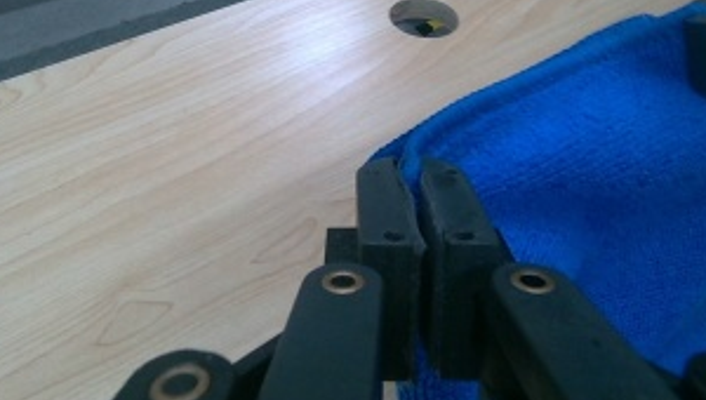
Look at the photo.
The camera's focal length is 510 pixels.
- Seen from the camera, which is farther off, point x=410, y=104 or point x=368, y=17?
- Point x=368, y=17
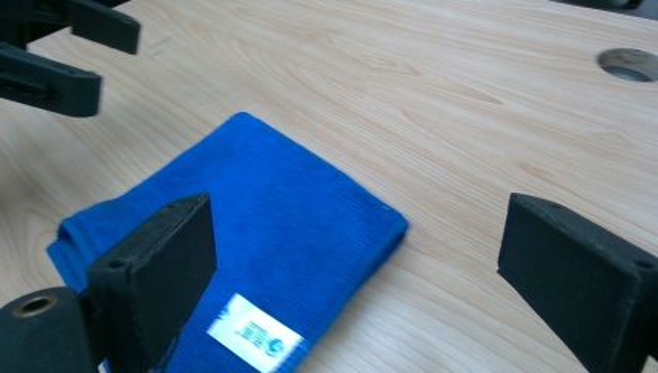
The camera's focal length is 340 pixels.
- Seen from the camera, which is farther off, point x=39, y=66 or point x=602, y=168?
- Point x=602, y=168
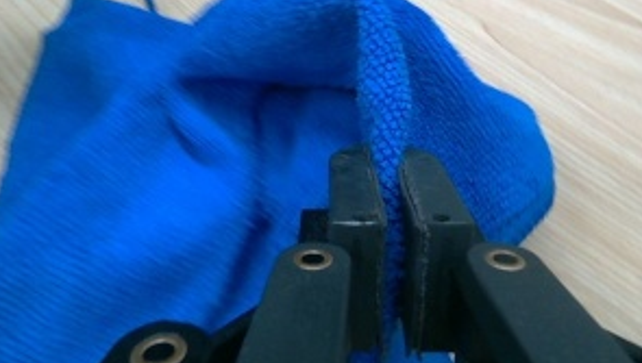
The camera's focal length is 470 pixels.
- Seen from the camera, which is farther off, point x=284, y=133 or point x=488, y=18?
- Point x=488, y=18
